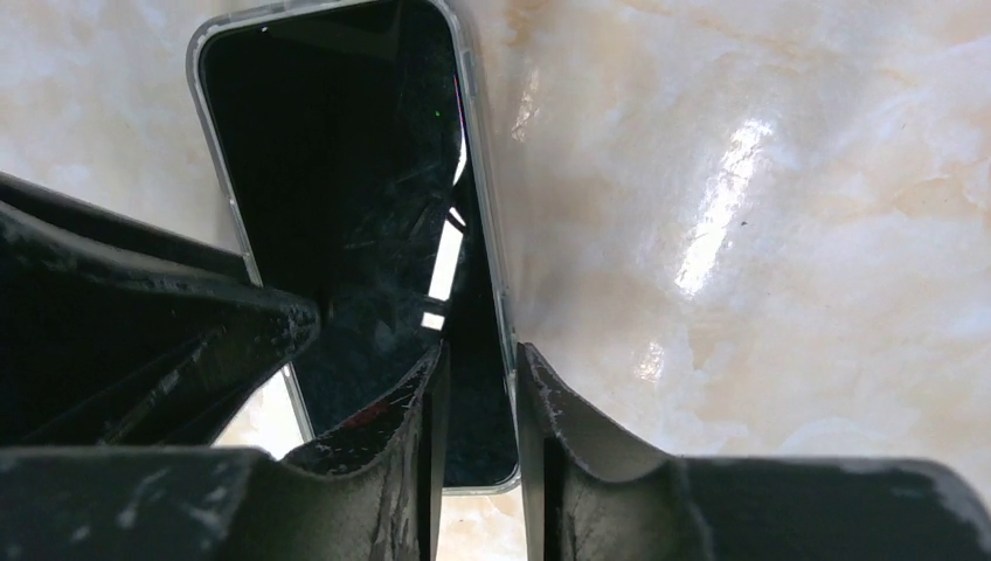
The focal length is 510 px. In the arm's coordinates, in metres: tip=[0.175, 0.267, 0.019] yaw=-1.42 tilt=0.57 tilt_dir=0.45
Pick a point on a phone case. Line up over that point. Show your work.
Phone case: at (469, 88)
Going straight down, the gripper lands at: (482, 353)
Offset right in the picture ≈ -0.004 m
Offset up in the picture ≈ 0.073 m
Picture right, in the arm's axes = (cos(yaw), sin(yaw)) = (cos(-1.42), sin(-1.42)) = (0.150, -0.989)
Picture up, in the arm's axes = (-sin(yaw), cos(yaw)) = (0.989, 0.150)
Move = offset right × picture right + offset up × picture up = -0.004 × (0.150, -0.989) + 0.073 × (0.989, 0.150) = (0.072, 0.015) m
Goal = tip + move = (0.175, 0.267) + (0.072, 0.015) = (0.247, 0.282) m
Length of the move = √(0.072² + 0.015²) = 0.074 m
Lined up to begin with (within 0.02 m)? 0.074 ≥ 0.02, so no
